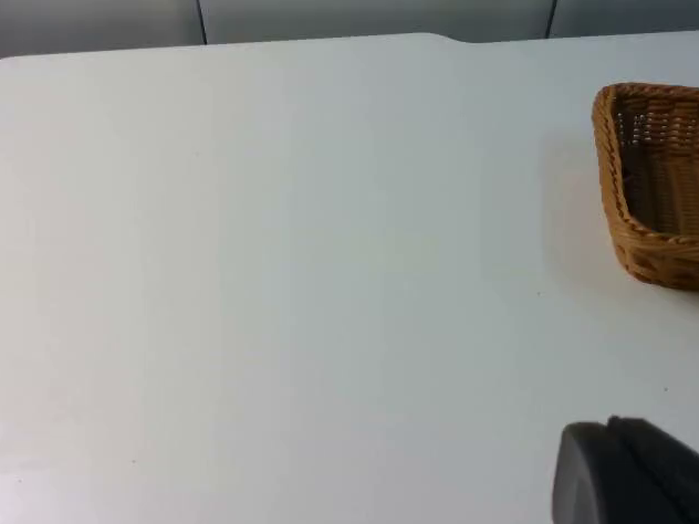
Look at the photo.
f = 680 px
Prompt: I need to know: is pixel (569,66) nearer the camera than pixel (325,304) is? Write 1 for yes and 0 for no.
Response: 0

Prompt: I need to know: is pixel (362,384) nearer the camera than pixel (174,250) is? Write 1 for yes and 0 for no.
Response: 1

Prompt: I'd like the distance from the camera to the basket located at (616,191). [inches]
Response: Approximately 20.1 inches

Prompt: What is the depth value of pixel (648,244)? [inches]
Response: Approximately 19.2 inches

Prompt: I want to know how far pixel (520,311) is from the basket located at (616,191). [inches]
Response: Approximately 4.6 inches

Prompt: I want to know how far pixel (520,311) is from the camera. [inches]
Response: Approximately 19.8 inches

Prompt: Range to pixel (353,349)? [inches]
Response: Approximately 18.9 inches

